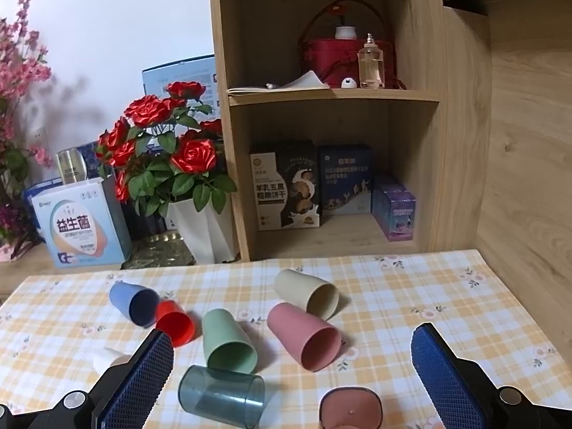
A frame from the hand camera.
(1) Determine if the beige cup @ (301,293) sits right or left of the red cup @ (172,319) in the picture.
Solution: right
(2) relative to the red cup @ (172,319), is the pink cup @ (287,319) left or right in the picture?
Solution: right
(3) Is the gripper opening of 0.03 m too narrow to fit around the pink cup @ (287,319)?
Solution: yes
